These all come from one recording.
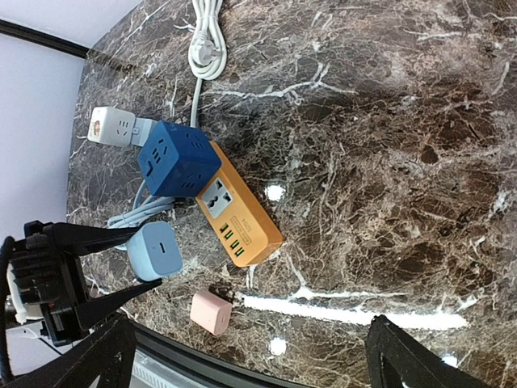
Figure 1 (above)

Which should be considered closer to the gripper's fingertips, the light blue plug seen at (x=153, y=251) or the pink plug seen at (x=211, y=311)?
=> The light blue plug
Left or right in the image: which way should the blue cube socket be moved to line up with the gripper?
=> Right
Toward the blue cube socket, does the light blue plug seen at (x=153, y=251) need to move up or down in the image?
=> Up
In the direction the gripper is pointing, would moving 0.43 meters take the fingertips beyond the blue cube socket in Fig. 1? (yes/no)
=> Yes
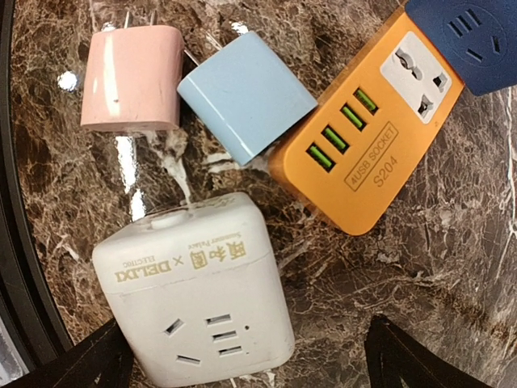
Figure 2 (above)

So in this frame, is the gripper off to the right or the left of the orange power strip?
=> Left
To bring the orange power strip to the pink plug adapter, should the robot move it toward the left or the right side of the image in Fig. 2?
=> Left
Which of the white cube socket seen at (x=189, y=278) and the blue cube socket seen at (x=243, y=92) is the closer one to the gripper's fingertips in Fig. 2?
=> The white cube socket
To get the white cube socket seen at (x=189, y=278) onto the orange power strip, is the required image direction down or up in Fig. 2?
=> Up
